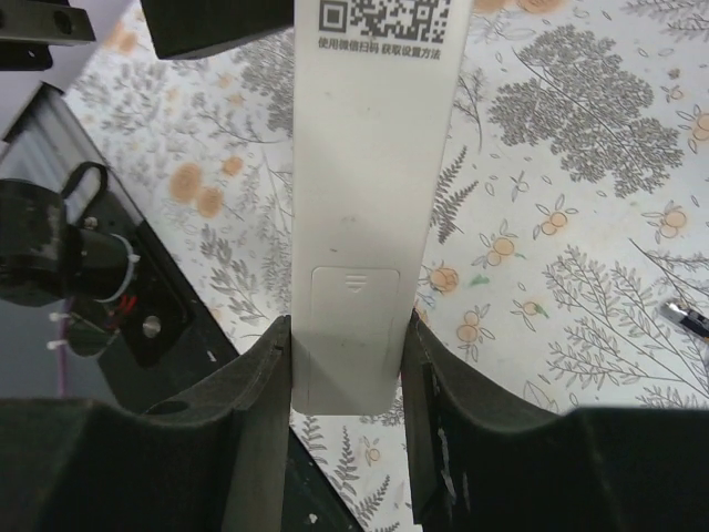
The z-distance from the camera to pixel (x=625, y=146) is 26 centimetres.
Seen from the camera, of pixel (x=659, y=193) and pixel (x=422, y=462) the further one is pixel (x=659, y=193).
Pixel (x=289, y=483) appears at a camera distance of 31 centimetres.
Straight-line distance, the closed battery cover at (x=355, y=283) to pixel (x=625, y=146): 23 centimetres.
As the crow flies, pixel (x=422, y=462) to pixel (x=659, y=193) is 24 centimetres.
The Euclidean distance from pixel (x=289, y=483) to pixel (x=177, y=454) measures 30 centimetres.
